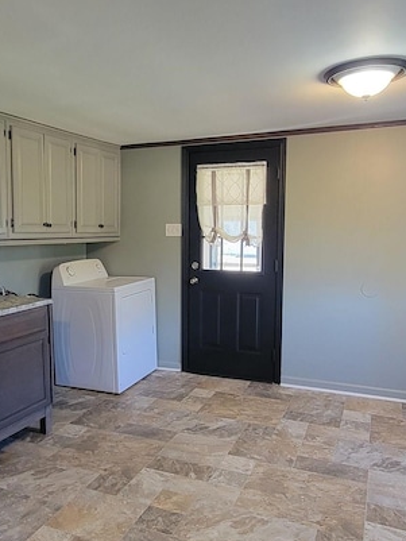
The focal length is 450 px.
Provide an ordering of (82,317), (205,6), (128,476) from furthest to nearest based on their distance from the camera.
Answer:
(82,317) > (128,476) > (205,6)

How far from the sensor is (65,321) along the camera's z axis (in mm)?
3915

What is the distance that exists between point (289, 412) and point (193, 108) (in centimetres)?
240

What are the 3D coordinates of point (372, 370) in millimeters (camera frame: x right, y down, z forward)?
(1406, 846, 3956)

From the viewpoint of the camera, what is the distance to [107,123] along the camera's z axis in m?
3.47

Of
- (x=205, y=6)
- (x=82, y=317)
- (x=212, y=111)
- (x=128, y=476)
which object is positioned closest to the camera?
(x=205, y=6)

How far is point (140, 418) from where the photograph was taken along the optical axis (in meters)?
3.40

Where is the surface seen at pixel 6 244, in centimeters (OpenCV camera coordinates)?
(-146, -19, 319)

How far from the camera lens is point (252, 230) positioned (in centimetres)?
421

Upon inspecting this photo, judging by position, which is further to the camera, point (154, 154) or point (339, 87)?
point (154, 154)

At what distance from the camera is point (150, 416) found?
11.3ft

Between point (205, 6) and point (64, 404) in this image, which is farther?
point (64, 404)

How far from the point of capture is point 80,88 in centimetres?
256

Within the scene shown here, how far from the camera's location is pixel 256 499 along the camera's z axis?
2438 millimetres

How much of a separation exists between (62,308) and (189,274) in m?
1.26

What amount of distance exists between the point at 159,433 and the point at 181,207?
214 centimetres

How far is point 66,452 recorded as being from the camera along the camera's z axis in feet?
9.38

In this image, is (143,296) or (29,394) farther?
(143,296)

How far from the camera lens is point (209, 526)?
220cm

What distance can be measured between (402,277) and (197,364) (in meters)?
2.00

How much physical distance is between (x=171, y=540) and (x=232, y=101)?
2538 millimetres

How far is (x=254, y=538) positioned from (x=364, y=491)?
77cm

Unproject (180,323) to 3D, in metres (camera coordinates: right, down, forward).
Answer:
(-0.25, 0.53, 4.50)
